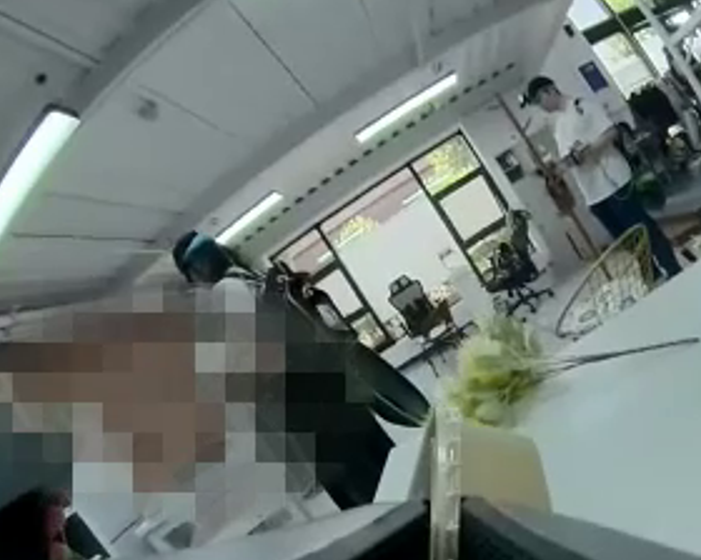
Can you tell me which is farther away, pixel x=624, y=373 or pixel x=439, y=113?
Of the pair pixel x=624, y=373 and pixel x=439, y=113, the one farther out is pixel x=439, y=113.

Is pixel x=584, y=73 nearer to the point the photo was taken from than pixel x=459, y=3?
Nope.

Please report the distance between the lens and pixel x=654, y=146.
Pixel x=654, y=146 sits 3.99 m from the camera.

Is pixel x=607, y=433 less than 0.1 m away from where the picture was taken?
Nope.

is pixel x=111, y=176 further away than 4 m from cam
Nope.

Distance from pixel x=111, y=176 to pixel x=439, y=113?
The estimated distance from pixel x=111, y=176 to pixel x=439, y=113 is 3.77 m.

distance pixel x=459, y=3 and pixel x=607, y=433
The distance of pixel x=459, y=3 from pixel x=607, y=433 is about 3.88 m.

